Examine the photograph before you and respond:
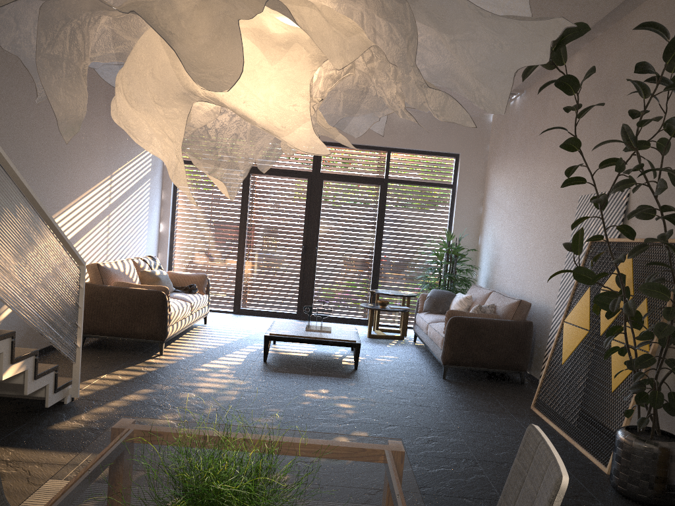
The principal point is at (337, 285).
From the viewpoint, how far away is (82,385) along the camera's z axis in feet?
15.9

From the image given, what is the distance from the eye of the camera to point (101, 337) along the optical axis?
20.2ft

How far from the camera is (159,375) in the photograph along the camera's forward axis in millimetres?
5379

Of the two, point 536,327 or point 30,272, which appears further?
point 536,327

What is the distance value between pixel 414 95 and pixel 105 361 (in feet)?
17.4

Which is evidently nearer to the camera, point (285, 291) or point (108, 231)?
point (108, 231)

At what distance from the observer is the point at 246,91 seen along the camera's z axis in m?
0.98

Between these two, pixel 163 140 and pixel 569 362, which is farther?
pixel 569 362

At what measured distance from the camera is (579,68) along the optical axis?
6006 mm

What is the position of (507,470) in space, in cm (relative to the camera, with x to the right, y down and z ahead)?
(111, 120, 380)

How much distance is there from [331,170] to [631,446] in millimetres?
6911

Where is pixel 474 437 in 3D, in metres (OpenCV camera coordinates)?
(1.03, 1.15, 4.39)

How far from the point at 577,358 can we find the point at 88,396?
3940mm

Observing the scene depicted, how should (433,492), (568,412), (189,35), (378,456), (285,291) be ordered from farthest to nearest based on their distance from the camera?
(285,291) > (568,412) > (433,492) > (378,456) > (189,35)

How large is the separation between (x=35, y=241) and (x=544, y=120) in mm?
5699

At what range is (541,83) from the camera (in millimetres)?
7113

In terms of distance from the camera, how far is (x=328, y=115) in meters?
1.38

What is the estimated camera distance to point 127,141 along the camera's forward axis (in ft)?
24.9

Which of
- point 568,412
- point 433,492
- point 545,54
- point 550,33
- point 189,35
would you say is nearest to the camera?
point 189,35

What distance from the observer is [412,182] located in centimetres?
947

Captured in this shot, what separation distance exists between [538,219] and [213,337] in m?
4.22

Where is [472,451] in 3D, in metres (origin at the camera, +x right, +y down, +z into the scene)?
(0.94, 1.17, 4.09)

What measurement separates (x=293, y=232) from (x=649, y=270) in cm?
621
